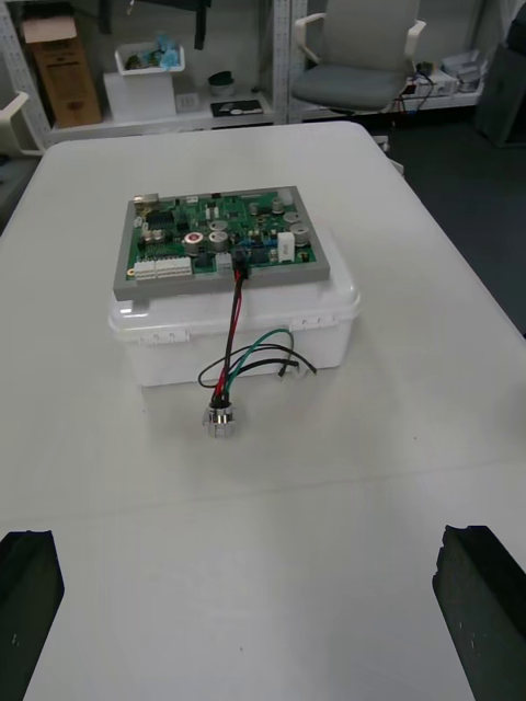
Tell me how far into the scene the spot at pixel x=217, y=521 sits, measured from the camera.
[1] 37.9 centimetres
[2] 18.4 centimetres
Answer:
[1]
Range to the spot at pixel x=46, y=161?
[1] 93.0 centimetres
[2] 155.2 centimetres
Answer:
[1]
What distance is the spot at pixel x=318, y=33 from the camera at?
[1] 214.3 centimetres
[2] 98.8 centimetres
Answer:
[1]
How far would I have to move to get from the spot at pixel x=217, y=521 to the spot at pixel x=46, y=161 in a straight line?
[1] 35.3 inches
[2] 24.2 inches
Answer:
[1]
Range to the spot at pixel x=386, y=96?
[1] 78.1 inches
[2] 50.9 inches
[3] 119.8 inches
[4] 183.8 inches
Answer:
[1]
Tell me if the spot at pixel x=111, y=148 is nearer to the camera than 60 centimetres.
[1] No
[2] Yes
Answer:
[1]
